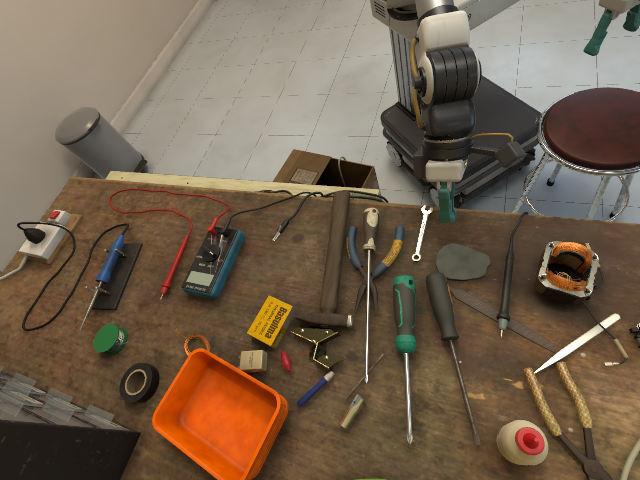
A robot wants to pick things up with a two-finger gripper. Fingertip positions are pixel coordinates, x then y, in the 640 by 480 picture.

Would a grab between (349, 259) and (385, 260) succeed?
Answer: No

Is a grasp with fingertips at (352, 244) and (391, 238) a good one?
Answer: Yes

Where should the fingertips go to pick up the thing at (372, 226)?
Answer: [[359, 234], [385, 232]]

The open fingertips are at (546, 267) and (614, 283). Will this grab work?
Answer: No

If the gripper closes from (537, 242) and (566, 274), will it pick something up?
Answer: Yes

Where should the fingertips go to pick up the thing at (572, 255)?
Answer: [[529, 264], [603, 285]]

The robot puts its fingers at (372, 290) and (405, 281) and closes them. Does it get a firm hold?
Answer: No

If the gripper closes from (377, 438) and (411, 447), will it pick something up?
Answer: No

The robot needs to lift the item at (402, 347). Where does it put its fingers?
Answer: [[386, 332], [426, 337]]

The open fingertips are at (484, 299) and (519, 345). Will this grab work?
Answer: Yes

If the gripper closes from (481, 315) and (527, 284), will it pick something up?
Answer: No

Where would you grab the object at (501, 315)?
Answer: [[495, 268], [521, 272]]

